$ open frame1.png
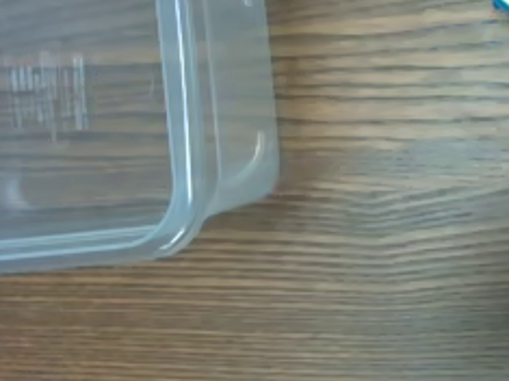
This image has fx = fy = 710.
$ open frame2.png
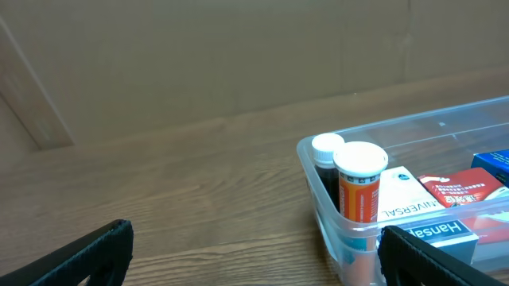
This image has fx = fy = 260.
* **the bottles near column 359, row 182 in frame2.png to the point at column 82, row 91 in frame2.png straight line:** 24.8 in.
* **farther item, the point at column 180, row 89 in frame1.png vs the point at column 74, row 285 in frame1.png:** The point at column 74, row 285 in frame1.png.
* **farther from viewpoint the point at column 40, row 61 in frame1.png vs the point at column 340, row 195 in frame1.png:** The point at column 40, row 61 in frame1.png.
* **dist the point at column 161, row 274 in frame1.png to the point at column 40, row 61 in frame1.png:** 4.5 in.
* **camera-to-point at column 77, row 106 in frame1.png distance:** 13.6 in.
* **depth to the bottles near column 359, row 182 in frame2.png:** 6.4 in.
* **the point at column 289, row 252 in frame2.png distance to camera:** 10.9 in.
